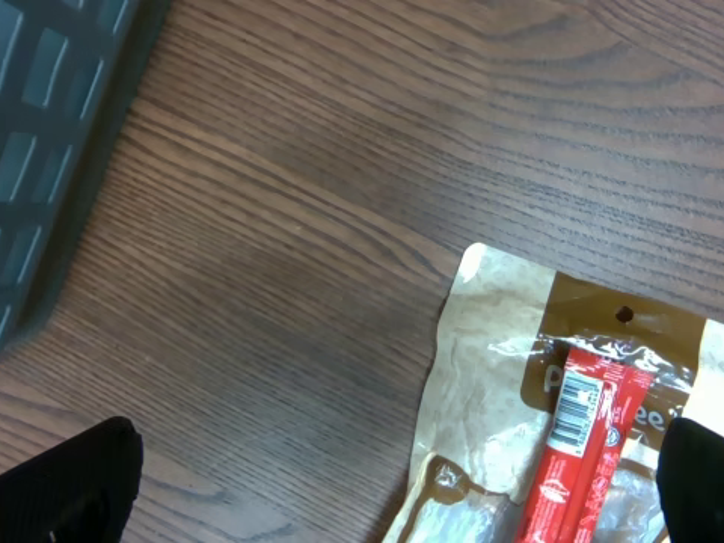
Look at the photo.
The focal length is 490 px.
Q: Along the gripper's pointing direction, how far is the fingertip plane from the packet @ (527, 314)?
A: About 132 mm.
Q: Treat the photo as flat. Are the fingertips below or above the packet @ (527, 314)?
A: Below.
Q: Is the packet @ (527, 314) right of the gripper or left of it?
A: Right.
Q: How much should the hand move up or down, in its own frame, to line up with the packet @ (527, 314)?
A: Down 49 mm.
